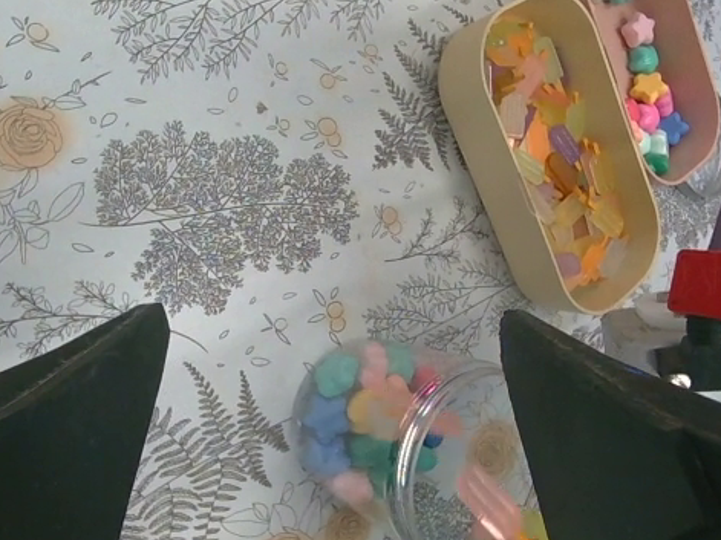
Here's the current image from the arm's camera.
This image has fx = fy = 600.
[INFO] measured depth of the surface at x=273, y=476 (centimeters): 30.1
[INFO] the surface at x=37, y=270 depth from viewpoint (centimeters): 24.3
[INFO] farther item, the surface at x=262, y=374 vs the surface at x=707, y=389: surface at x=262, y=374
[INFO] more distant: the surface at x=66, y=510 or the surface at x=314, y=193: surface at x=314, y=193
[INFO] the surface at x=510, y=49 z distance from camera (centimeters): 34.6
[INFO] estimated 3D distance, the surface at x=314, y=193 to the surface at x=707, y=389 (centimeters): 19.8
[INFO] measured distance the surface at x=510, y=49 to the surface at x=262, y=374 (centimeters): 23.0
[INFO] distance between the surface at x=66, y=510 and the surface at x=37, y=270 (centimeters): 17.4
